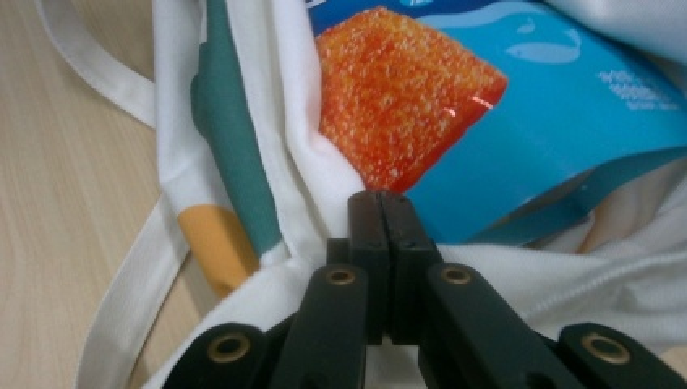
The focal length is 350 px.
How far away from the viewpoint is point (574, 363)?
5.3 centimetres

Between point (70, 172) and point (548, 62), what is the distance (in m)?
0.232

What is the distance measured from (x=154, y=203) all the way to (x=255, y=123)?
11.1 cm

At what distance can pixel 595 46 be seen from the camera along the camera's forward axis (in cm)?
13.4

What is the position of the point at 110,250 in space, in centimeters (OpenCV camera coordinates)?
(-11.5, 2.8, 17.3)

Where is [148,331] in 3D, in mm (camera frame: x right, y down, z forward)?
(-88, 62, 157)

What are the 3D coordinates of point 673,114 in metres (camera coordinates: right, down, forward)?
(0.110, -0.027, 0.117)

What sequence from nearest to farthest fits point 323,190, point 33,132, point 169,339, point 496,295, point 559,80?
point 496,295 < point 323,190 < point 559,80 < point 169,339 < point 33,132

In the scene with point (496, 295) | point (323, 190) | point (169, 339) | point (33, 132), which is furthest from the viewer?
point (33, 132)

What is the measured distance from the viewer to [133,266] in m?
0.169

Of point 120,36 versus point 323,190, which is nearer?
point 323,190

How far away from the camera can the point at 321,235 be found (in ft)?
0.334

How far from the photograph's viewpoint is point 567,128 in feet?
0.352

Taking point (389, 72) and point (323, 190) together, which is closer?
point (323, 190)

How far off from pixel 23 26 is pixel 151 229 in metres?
0.178

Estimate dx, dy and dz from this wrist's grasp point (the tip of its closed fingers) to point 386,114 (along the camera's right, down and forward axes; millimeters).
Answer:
(7, -35, 12)

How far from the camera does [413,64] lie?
0.416ft

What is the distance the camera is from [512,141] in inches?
4.22

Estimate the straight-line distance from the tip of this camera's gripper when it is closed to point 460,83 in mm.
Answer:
54

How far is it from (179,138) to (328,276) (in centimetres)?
9.6

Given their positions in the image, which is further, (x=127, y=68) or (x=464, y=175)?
(x=127, y=68)

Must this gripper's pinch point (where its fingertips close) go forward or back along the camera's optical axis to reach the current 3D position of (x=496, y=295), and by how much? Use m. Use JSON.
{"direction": "back", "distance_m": 0.050}

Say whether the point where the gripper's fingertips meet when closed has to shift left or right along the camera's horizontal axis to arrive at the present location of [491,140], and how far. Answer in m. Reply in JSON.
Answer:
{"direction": "right", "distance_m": 0.037}

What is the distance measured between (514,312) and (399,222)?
0.032 metres

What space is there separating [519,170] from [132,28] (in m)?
0.260

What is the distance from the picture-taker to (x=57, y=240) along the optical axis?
173mm

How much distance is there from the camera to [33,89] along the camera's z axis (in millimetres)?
210
